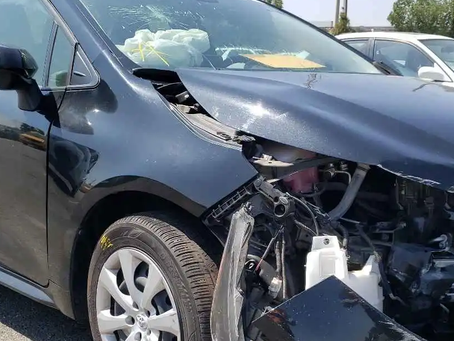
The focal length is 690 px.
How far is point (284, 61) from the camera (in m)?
3.219
